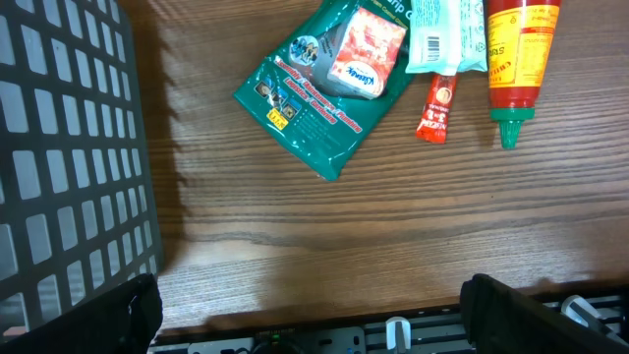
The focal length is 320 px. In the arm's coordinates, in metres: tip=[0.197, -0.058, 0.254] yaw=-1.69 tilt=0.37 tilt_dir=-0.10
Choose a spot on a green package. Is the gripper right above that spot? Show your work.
Green package: pixel (321, 88)
Going straight down, the gripper lands at: (316, 187)
Gap right in the image ≈ 0.006 m
Gap up in the image ≈ 0.104 m
Image right, in the arm's axes = (cos(yaw), sin(yaw)) = (cos(-1.69), sin(-1.69)) = (-0.119, -0.993)
Image up, in the arm's axes = (-sin(yaw), cos(yaw)) = (0.993, -0.119)
Move = gap right × image right + gap up × image up = 0.006 × (-0.119, -0.993) + 0.104 × (0.993, -0.119) = (0.103, -0.018) m
Target = tip + move = (0.197, -0.058) + (0.103, -0.018) = (0.300, -0.076) m
Distance to move = √(0.103² + (-0.018)²) = 0.105 m
Lined up (within 0.02 m)? 0.105 ≥ 0.02, so no
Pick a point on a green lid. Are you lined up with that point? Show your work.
Green lid: pixel (509, 117)
Going straight down, the gripper lands at: (316, 187)
Gap right in the image ≈ 0.197 m
Gap up in the image ≈ 0.077 m
Image right, in the arm's axes = (cos(yaw), sin(yaw)) = (cos(-1.69), sin(-1.69)) = (-0.119, -0.993)
Image up, in the arm's axes = (-sin(yaw), cos(yaw)) = (0.993, -0.119)
Move = gap right × image right + gap up × image up = 0.197 × (-0.119, -0.993) + 0.077 × (0.993, -0.119) = (0.053, -0.205) m
Target = tip + move = (0.197, -0.058) + (0.053, -0.205) = (0.250, -0.263) m
Distance to move = √(0.053² + (-0.205)²) = 0.212 m
Lined up (within 0.02 m)? 0.212 ≥ 0.02, so no
